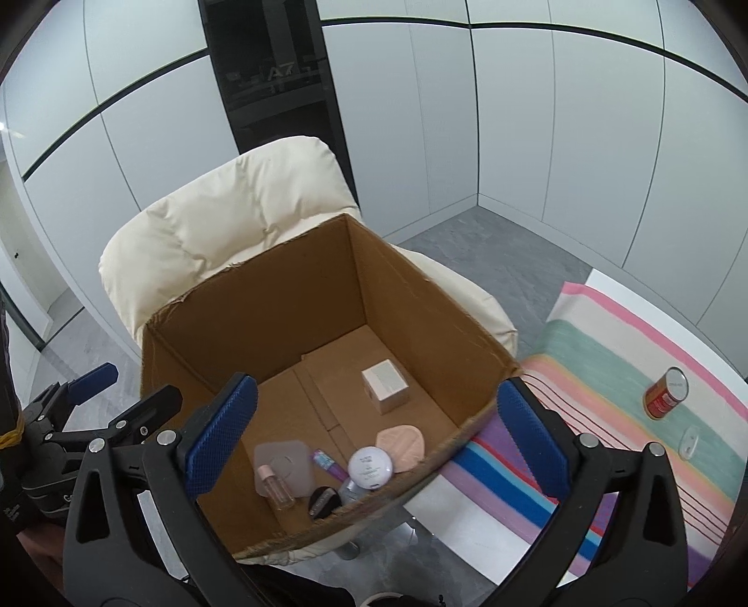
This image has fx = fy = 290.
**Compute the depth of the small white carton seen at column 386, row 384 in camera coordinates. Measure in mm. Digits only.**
361

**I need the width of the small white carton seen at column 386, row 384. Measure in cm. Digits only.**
5.1

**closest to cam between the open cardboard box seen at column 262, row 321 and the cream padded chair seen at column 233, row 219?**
open cardboard box

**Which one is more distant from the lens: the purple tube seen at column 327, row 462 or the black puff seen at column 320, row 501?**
purple tube

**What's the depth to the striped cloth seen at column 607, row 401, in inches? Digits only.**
11.2

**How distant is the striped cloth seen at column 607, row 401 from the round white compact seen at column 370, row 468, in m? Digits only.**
0.337

